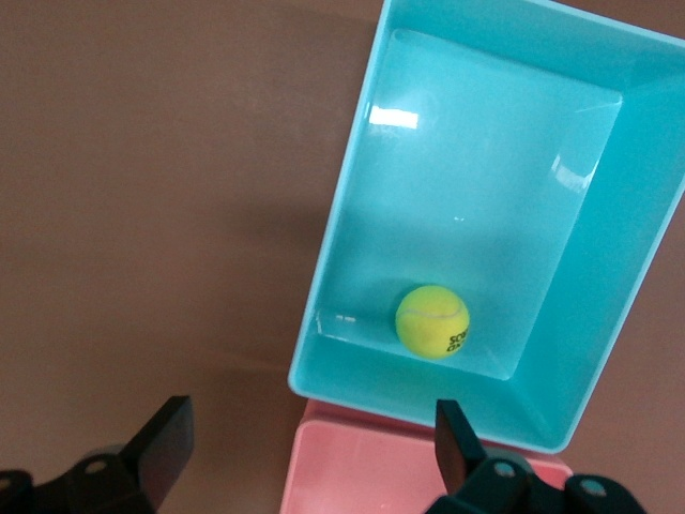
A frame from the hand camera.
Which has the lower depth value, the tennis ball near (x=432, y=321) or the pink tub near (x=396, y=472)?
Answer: the tennis ball
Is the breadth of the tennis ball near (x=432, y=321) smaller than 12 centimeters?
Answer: yes
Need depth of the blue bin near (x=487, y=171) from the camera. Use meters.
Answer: 0.390 meters
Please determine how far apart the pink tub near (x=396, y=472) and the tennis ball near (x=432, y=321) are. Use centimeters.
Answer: 21.2 centimeters
